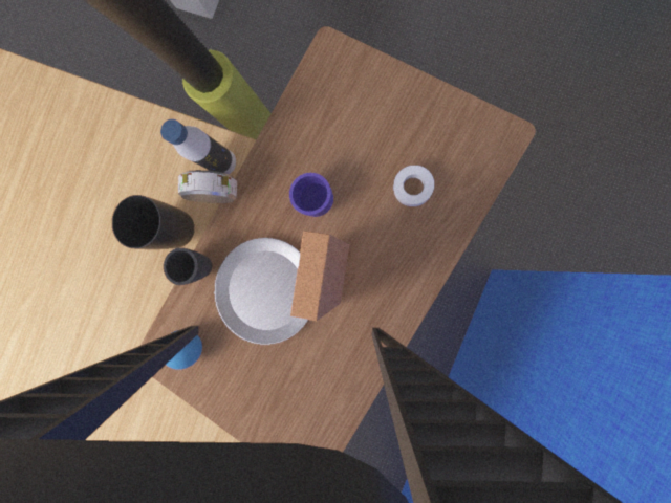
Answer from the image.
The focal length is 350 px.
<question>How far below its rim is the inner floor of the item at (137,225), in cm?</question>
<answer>9.5 centimetres.</answer>
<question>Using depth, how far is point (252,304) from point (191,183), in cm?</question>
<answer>20.7 centimetres.</answer>
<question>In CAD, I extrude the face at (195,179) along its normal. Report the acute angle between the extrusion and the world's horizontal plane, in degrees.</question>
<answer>86 degrees.</answer>
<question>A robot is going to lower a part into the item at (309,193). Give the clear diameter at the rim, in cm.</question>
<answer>5.3 centimetres.</answer>
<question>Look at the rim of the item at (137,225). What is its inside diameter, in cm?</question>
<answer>7.5 centimetres.</answer>
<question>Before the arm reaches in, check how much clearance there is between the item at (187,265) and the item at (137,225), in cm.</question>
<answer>1.3 centimetres.</answer>
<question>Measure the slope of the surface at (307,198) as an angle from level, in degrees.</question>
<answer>1 degree.</answer>
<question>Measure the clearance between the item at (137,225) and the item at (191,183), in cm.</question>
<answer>2.2 centimetres.</answer>
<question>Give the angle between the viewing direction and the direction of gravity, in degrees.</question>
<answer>9 degrees.</answer>
